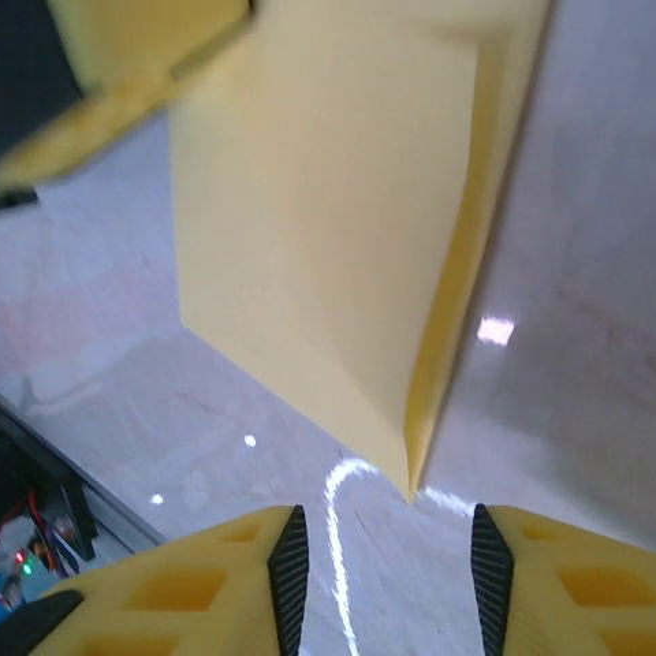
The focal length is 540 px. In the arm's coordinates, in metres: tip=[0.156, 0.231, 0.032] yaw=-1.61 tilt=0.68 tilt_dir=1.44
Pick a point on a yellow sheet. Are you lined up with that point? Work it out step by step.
Yellow sheet: at (342, 142)
Spot straight below the gripper: (470, 457)
Offset right in the picture: about -0.032 m
Offset up in the picture: about 0.062 m
Picture right, in the arm's axes = (cos(yaw), sin(yaw)) = (cos(-1.61), sin(-1.61)) = (-0.039, -0.999)
Picture up, in the arm's axes = (-sin(yaw), cos(yaw)) = (0.999, -0.039)
Move = offset right * picture right + offset up * picture up = -0.032 * (-0.039, -0.999) + 0.062 * (0.999, -0.039) = (0.063, 0.030) m
Goal = tip + move = (0.156, 0.231) + (0.063, 0.030) = (0.219, 0.261) m
Length of the move = sqrt(0.063^2 + 0.030^2) = 0.070 m
Lined up (within 0.02 m)? 0.070 >= 0.02, so no
